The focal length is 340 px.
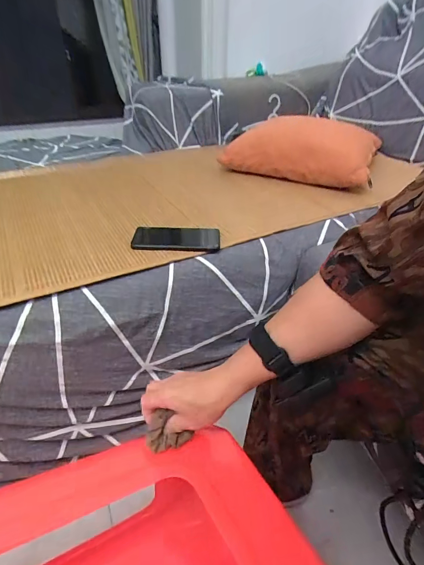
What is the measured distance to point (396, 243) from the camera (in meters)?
0.273

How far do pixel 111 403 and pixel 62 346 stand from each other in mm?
170

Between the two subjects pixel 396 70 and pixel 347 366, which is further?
pixel 396 70

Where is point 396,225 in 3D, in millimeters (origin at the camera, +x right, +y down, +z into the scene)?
(150, -46, 274)

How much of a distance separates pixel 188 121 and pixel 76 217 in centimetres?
68.2

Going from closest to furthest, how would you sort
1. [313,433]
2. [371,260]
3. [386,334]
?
[371,260] < [386,334] < [313,433]

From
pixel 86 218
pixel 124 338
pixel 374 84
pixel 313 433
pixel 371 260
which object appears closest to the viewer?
pixel 371 260

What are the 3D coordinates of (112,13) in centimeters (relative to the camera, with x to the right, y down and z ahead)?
(-59.9, -162.7, 204.1)

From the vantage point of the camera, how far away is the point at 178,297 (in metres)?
0.589

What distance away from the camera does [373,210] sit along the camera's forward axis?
76.5cm

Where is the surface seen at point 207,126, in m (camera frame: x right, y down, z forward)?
(-0.015, -0.566, 1.226)

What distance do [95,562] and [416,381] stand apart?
1.920ft

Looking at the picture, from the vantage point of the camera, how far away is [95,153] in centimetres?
110.6

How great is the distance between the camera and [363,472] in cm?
69.9

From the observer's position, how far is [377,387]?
390 mm

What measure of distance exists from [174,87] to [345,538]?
1.254 m

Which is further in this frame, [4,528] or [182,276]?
[182,276]

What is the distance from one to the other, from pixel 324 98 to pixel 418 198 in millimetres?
1161

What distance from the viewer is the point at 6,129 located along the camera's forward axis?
2083 mm

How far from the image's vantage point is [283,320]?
1.192 feet

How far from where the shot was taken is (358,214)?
0.753 meters

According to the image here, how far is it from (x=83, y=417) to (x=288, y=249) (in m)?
0.491

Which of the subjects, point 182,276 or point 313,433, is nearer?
point 313,433
